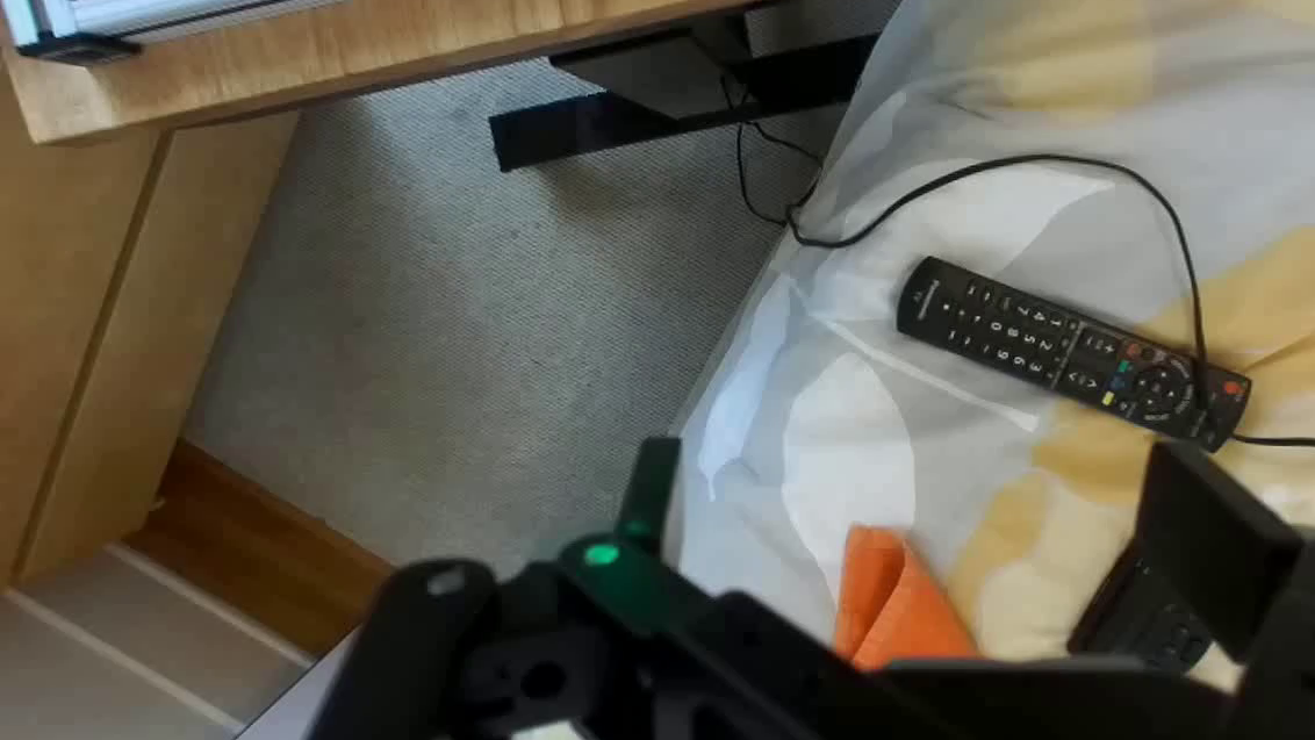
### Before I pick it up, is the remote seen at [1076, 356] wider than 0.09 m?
no

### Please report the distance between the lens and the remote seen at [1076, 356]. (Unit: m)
0.517

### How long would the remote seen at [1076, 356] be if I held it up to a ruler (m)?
0.212

